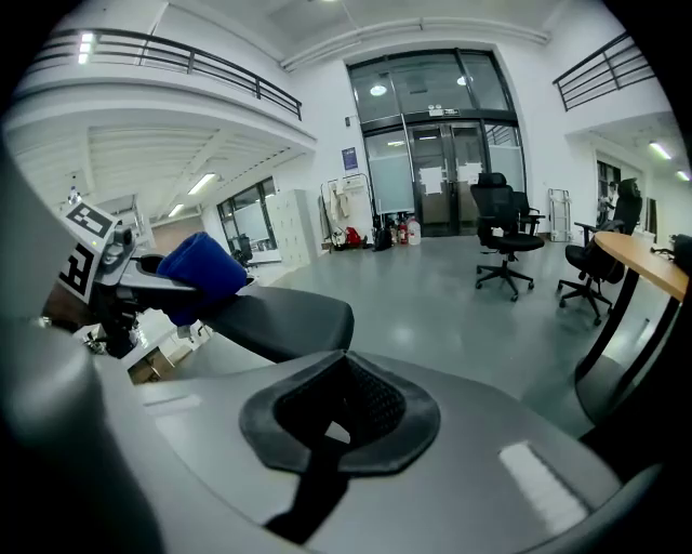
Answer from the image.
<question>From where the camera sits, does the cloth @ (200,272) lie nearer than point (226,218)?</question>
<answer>Yes</answer>
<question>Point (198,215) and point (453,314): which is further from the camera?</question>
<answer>Point (198,215)</answer>
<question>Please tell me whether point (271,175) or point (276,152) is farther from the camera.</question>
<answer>Point (271,175)</answer>
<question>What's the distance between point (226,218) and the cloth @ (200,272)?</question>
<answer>Approximately 6.71 m</answer>
